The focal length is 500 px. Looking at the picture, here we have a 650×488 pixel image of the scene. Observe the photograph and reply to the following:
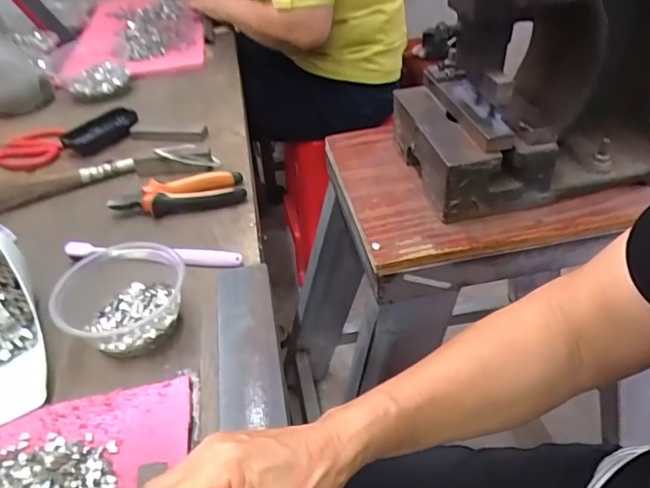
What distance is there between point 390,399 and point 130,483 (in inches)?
7.07

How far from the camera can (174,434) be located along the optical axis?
351 millimetres

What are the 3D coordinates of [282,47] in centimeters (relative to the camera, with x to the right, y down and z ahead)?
(-9.0, -41.1, 103.6)

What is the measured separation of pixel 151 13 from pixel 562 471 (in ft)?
3.911

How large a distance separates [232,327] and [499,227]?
324 millimetres

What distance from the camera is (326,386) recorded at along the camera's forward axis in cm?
120.9

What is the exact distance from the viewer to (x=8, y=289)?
434 mm

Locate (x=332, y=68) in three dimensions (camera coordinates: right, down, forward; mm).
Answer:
(16, -398, 1122)

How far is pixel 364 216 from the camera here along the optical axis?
1.962ft

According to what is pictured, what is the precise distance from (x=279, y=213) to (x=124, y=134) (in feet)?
3.332

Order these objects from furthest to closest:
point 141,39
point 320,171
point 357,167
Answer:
point 320,171 → point 141,39 → point 357,167

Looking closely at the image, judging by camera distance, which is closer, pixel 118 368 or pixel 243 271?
pixel 118 368

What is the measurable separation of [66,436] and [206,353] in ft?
0.381

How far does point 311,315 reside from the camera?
99.0cm

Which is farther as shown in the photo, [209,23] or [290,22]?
[209,23]

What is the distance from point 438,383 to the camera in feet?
1.108

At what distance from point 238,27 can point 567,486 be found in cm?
102.2

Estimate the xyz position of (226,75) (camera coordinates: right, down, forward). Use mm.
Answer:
(-184, -313, 921)

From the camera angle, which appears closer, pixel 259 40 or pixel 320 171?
pixel 259 40

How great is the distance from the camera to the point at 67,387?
0.404 m

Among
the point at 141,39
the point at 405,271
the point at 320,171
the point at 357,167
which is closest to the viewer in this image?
the point at 405,271

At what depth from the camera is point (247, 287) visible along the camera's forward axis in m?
0.461

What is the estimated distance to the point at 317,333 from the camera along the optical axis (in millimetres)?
1049
